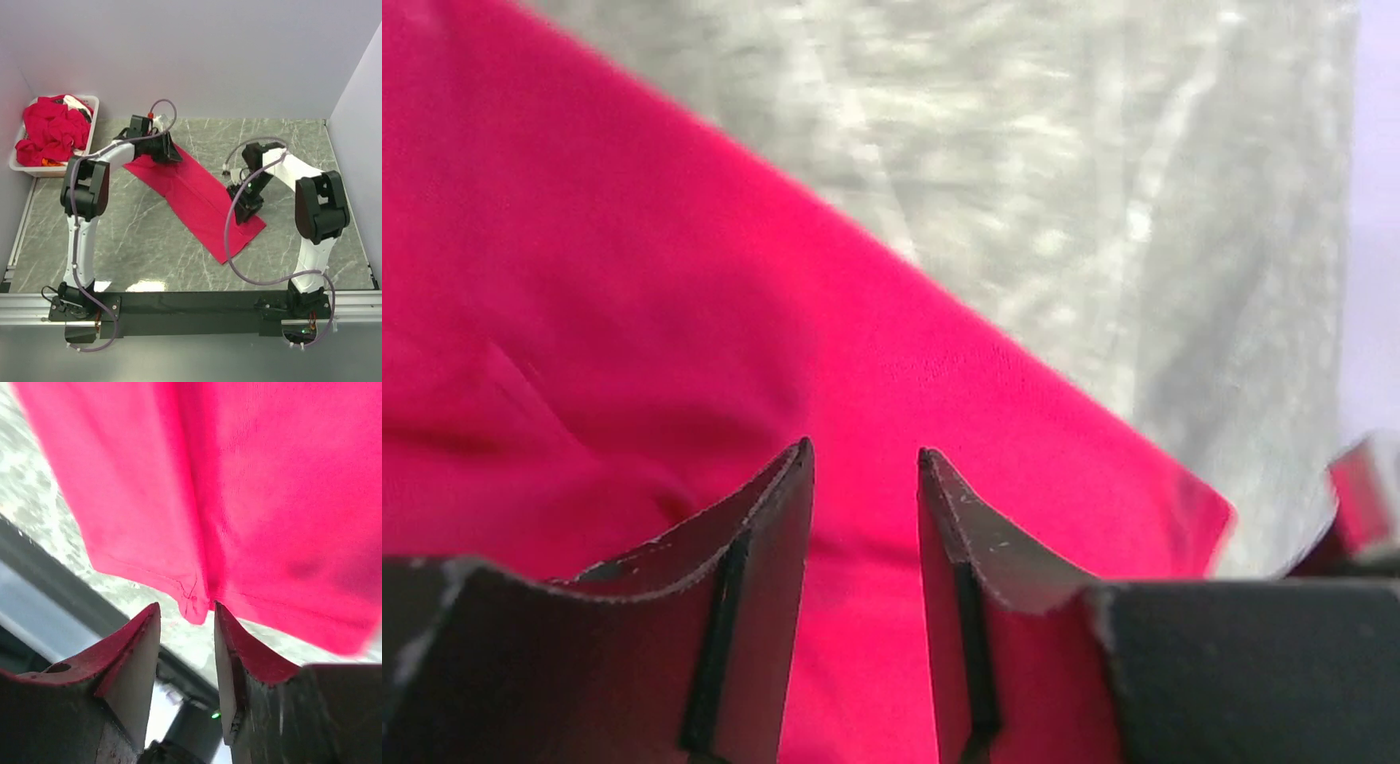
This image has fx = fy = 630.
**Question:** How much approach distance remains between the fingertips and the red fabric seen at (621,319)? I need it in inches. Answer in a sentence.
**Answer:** For the fingertips to be even with the red fabric seen at (621,319), the arm must advance 0.9 inches.

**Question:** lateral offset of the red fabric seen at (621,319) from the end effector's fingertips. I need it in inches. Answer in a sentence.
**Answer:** To be in line with the red fabric seen at (621,319), the fingertips should slide 2.2 inches to the left.

